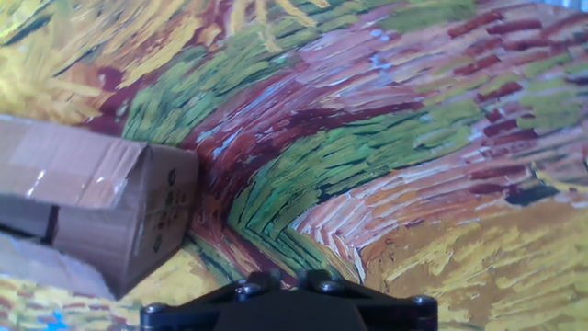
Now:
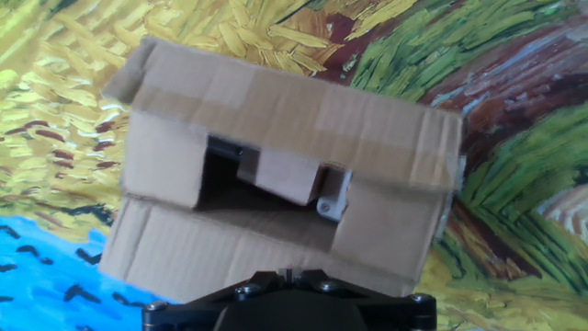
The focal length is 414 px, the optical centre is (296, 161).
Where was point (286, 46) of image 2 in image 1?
[63, 96]
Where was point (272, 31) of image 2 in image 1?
[49, 84]
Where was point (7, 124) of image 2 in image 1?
out of view
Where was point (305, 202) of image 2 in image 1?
[42, 233]
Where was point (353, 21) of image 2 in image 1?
[122, 72]
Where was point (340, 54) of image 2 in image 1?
[112, 101]
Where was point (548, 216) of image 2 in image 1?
[301, 231]
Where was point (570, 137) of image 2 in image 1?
[309, 162]
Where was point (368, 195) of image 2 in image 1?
[74, 221]
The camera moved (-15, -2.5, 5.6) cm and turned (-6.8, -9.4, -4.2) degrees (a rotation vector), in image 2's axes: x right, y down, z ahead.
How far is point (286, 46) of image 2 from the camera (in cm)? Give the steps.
In image 1: (63, 96)
Lens distortion: small
Without the rotation = (63, 96) rotated by (6.8, 9.4, 4.2) degrees = (147, 37)
Disparity in x = 147 - 286 = -139 px
Pixels from centre = 147 - 296 = -149 px
Depth = (focal length * move right - pixels from centre * move ahead) / disparity = (414 * (-15) - (-149) * 5.6) / (-139) = (-6210 - (-834.4)) / (-139) = -5375.6 / (-139) = 38.7 cm
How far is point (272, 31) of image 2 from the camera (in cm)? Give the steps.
In image 1: (49, 84)
Lens distortion: small
Without the rotation = (49, 84) rotated by (6.8, 9.4, 4.2) degrees = (135, 25)
Disparity in x = 135 - 272 = -137 px
Pixels from centre = 135 - 296 = -161 px
Depth = (focal length * move right - pixels from centre * move ahead) / disparity = (414 * (-15) - (-161) * 5.6) / (-137) = (-6210 - (-901.6)) / (-137) = -5308.4 / (-137) = 38.7 cm
